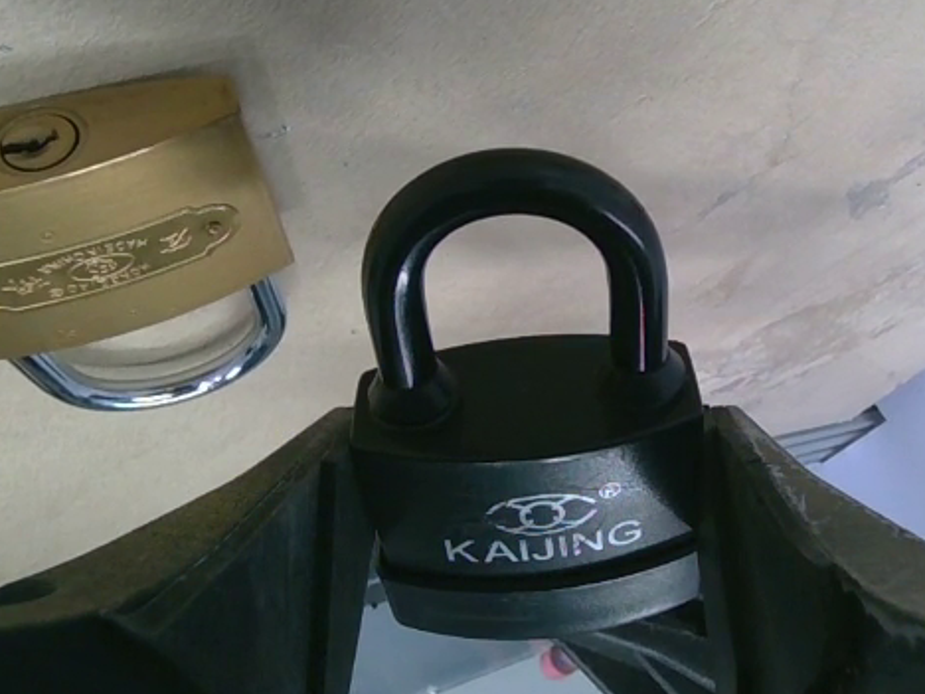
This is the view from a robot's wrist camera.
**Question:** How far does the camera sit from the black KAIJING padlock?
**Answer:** 11.7 centimeters.

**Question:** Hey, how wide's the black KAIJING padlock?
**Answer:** 5.1 centimeters.

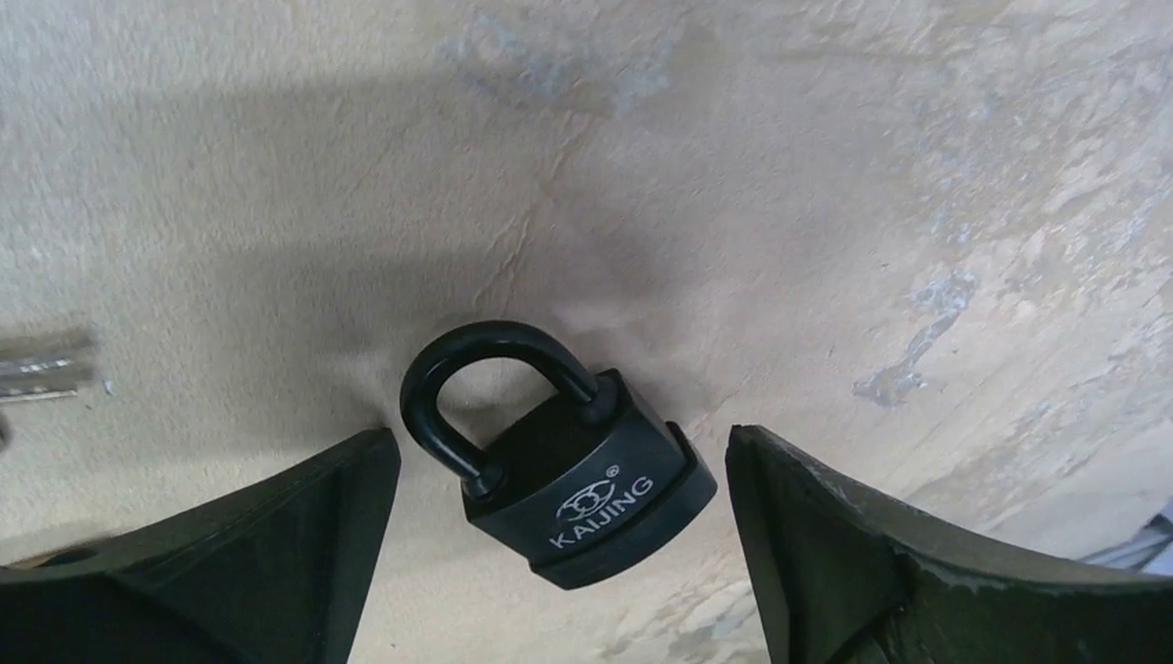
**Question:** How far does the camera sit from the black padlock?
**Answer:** 14.4 centimeters.

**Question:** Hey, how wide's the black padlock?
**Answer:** 5.3 centimeters.

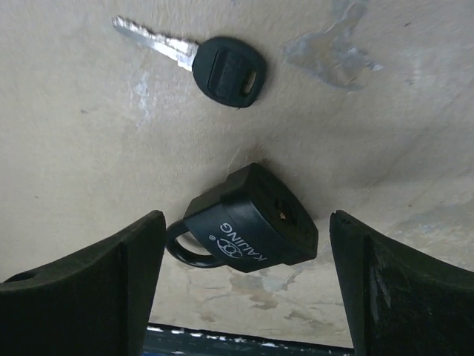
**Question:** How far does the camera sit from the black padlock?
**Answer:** 14.9 centimeters.

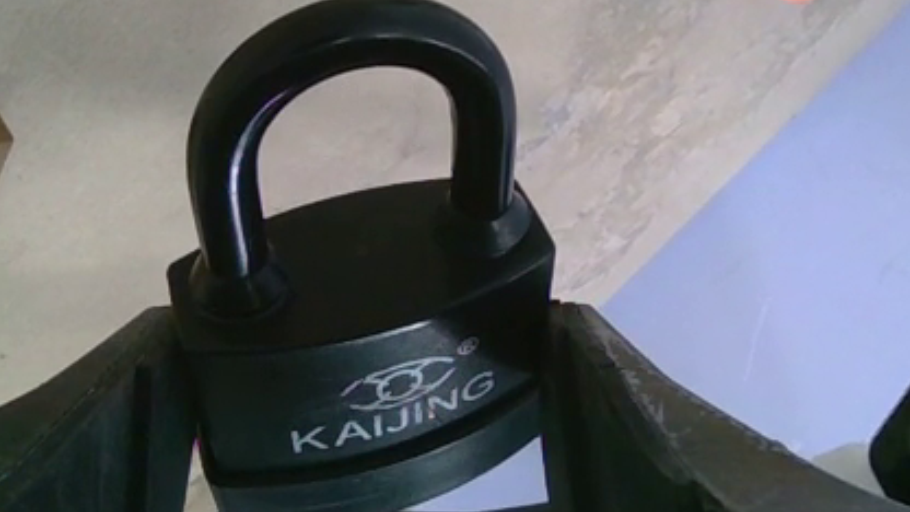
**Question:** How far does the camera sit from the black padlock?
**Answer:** 12.6 centimeters.

